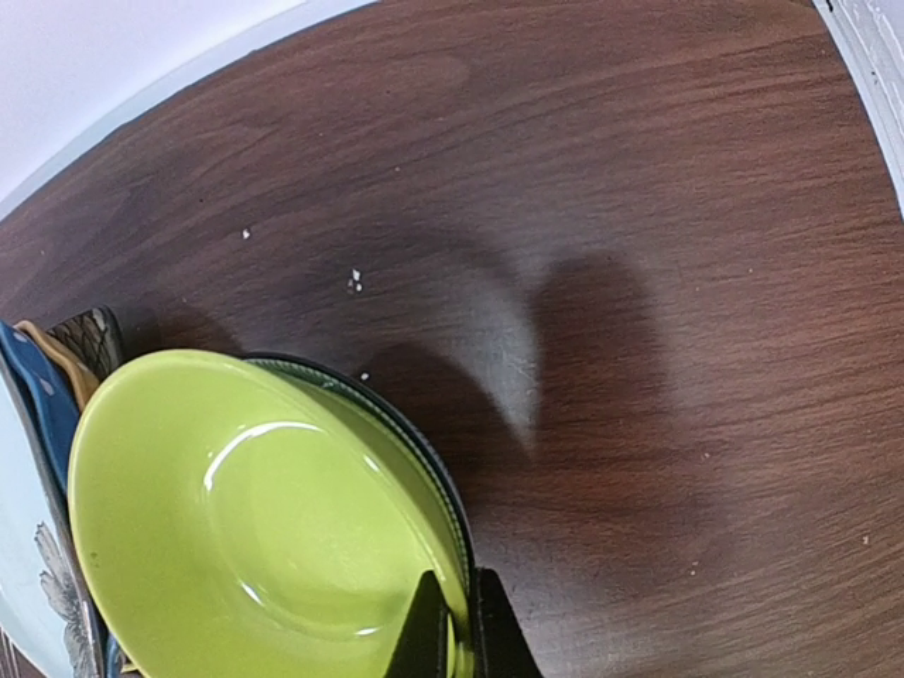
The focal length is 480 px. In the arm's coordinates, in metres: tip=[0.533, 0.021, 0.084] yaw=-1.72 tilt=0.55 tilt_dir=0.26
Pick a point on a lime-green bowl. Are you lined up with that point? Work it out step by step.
Lime-green bowl: pixel (256, 530)
Going straight down, the gripper lands at: (513, 509)
Gap right in the picture: about -0.070 m
Gap up in the picture: about 0.001 m
Picture right, in the arm's axes = (cos(yaw), sin(yaw)) = (cos(-1.72), sin(-1.72)) = (-0.149, -0.989)
Picture up, in the arm's axes = (-sin(yaw), cos(yaw)) = (0.989, -0.149)
Move = gap right * picture right + gap up * picture up = -0.070 * (-0.149, -0.989) + 0.001 * (0.989, -0.149) = (0.011, 0.069) m
Goal = tip + move = (0.533, 0.021) + (0.011, 0.069) = (0.544, 0.090) m
Length of the move = sqrt(0.011^2 + 0.069^2) = 0.070 m
Lined up (within 0.02 m)? 0.070 >= 0.02, so no
